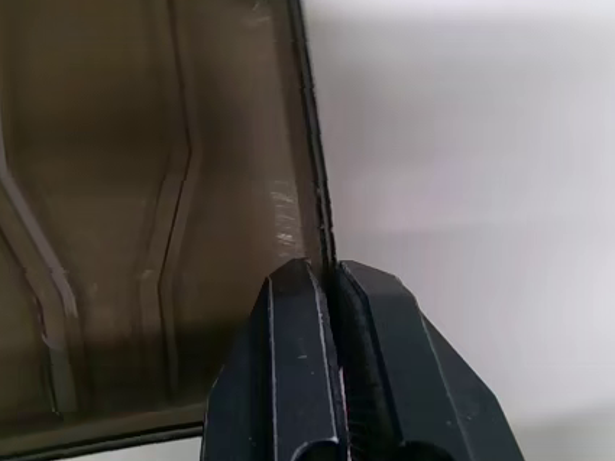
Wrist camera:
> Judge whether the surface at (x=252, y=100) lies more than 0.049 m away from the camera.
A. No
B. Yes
B
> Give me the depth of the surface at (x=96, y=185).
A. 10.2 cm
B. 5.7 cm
A
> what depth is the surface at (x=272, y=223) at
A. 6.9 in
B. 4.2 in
B
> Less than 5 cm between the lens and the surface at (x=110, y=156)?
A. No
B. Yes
A
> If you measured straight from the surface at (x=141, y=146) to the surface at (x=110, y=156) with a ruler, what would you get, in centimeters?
0.6 cm
